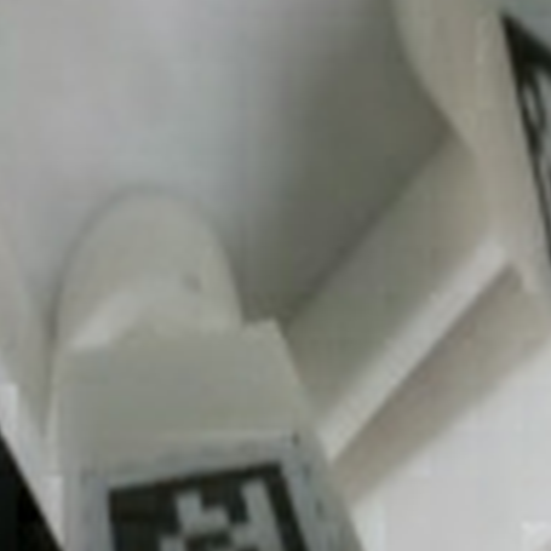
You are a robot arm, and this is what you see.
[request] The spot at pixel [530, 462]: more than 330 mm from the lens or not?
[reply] No.
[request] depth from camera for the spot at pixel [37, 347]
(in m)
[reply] About 0.145 m from the camera.
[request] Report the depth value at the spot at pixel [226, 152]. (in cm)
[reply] I'd estimate 15.4 cm.
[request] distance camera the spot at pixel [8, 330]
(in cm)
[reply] Roughly 13.4 cm.
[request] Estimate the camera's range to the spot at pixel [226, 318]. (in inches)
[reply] Approximately 5.6 in.
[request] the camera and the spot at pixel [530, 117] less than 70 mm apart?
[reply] No.
